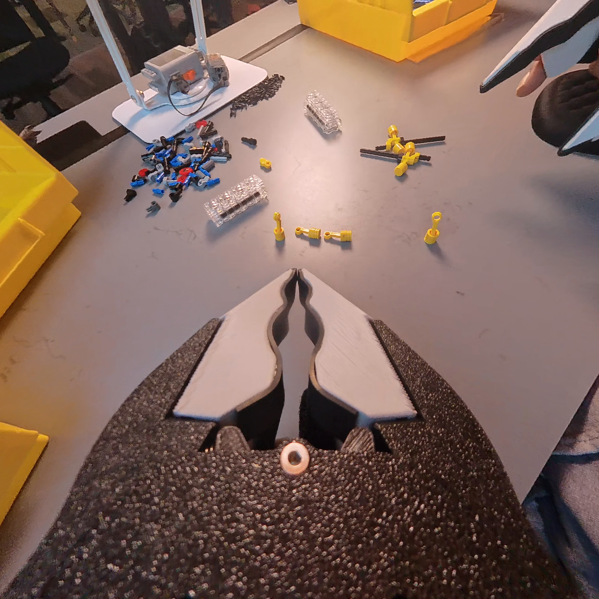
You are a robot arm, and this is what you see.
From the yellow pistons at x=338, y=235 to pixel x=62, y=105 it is 3101 mm.
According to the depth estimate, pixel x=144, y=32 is 1273 mm from the camera.
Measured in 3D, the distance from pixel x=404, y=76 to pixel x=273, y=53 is 242 mm.
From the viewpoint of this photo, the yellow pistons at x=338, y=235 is 230 mm away.
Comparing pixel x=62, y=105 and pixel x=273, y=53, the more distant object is pixel x=62, y=105.
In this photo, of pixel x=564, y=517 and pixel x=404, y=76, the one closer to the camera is pixel x=564, y=517.
